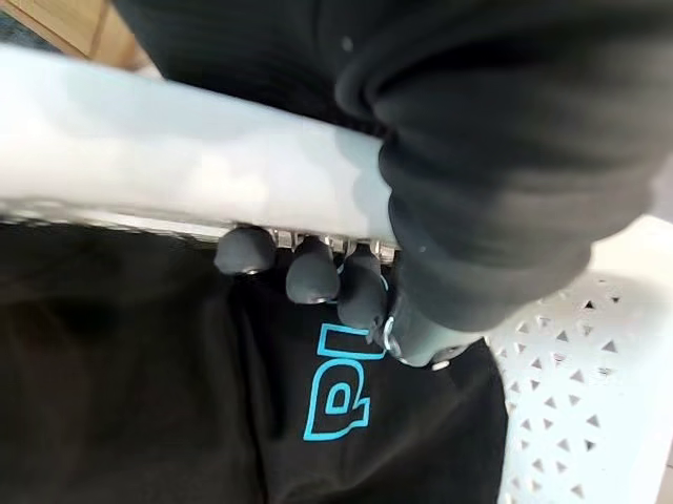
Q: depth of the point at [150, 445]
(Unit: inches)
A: Measured from the camera, the point at [150, 445] is 5 inches away.
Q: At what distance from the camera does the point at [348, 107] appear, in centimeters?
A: The point at [348, 107] appears at a camera distance of 6 centimeters.
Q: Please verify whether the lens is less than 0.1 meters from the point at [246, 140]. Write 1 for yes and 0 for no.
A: 1
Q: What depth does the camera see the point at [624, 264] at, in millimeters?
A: The estimated depth of the point at [624, 264] from the camera is 119 millimeters.
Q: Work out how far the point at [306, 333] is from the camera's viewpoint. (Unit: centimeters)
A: Looking through the camera, the point at [306, 333] is about 15 centimeters away.
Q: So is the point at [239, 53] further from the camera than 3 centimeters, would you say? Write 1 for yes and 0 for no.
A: 1
